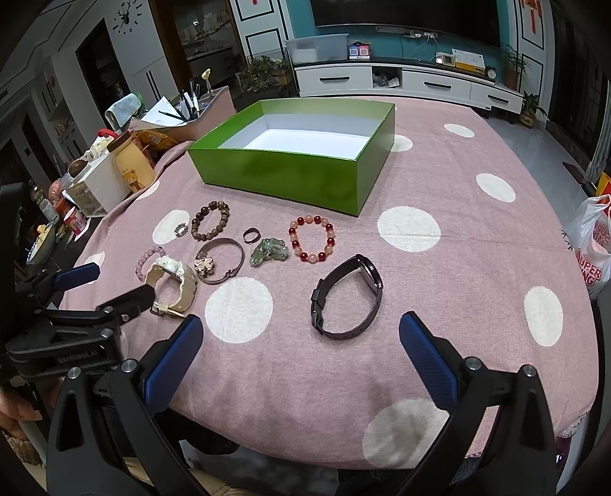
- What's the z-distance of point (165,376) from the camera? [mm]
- I'd say 69 millimeters.
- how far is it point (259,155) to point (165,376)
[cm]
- About 24.6 centimeters, straight-line.
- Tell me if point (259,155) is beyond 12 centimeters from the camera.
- yep
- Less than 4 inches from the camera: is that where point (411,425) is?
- nope
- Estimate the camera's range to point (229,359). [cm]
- Depth: 18.5 centimeters.
